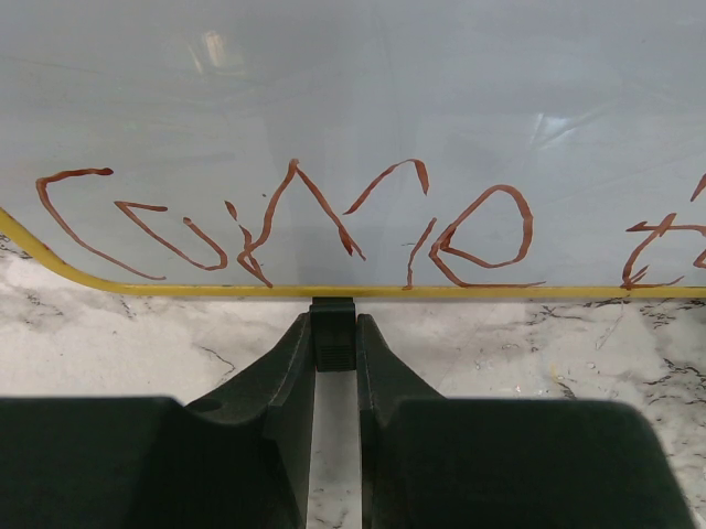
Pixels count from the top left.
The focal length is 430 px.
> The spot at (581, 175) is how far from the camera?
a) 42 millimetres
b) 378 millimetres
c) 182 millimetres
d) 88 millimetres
d
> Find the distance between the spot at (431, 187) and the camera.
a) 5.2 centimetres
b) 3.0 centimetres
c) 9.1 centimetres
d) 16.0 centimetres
c
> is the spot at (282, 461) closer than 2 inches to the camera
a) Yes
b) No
b
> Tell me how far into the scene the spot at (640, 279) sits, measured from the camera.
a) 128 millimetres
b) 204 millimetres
a
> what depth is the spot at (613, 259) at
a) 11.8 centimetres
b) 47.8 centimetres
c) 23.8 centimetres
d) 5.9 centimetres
a
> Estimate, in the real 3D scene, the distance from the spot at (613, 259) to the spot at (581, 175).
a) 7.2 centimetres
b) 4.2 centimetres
b
